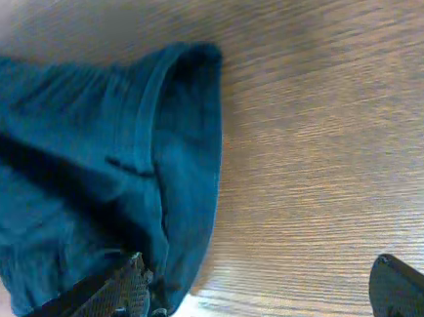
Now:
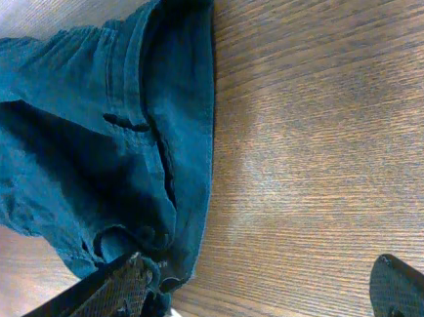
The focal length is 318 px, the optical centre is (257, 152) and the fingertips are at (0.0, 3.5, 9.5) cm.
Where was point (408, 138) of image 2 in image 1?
[382, 130]
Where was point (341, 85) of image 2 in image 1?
[323, 86]
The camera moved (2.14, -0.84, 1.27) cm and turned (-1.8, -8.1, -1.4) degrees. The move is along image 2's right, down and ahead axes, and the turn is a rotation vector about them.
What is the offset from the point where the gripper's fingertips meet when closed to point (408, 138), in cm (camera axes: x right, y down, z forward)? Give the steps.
In image 1: (382, 130)
Lens distortion: small
Corrected for the turn = (382, 130) rotated by (1.8, 8.1, 1.4) degrees = (438, 122)
Shift in x = 438 − 408 = 30 px
Pixels from centre = 438 − 257 = 181 px
Depth = (focal length × move right − pixels from centre × move ahead) ÷ shift = (318 × 2.14 − 181 × 1.27) ÷ 30 = (680.52 − 229.87) ÷ 30 = 450.65 ÷ 30 = 15.0 cm
Right of the camera = (x − centre x) × depth ÷ focal length = (408 − 257) × 15.0 ÷ 318 = 7.1 cm
Down from the camera = (y − centre y) × depth ÷ focal length = (138 − 152) × 15.0 ÷ 318 = -0.7 cm
From the fingertips = (right, down, depth) − fingertips = (7.1, -0.7, 15.0) − (0.0, 3.5, 9.5) = (7.1, -4.2, 5.5) cm
Between the fingers? no
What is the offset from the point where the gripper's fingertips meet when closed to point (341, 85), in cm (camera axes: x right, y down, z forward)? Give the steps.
In image 1: (323, 86)
Lens distortion: small
Corrected for the turn = (323, 86) rotated by (1.8, 8.1, 1.4) degrees = (374, 75)
Shift in x = 374 − 341 = 33 px
Pixels from centre = 374 − 257 = 117 px
Depth = (focal length × move right − pixels from centre × move ahead) ÷ shift = (318 × 2.14 − 117 × 1.27) ÷ 33 = (680.52 − 148.59) ÷ 33 = 531.93 ÷ 33 = 16.1 cm
Right of the camera = (x − centre x) × depth ÷ focal length = (341 − 257) × 16.1 ÷ 318 = 4.3 cm
Down from the camera = (y − centre y) × depth ÷ focal length = (85 − 152) × 16.1 ÷ 318 = -3.4 cm
From the fingertips = (right, down, depth) − fingertips = (4.3, -3.4, 16.1) − (0.0, 3.5, 9.5) = (4.3, -6.9, 6.6) cm
Between the fingers? no
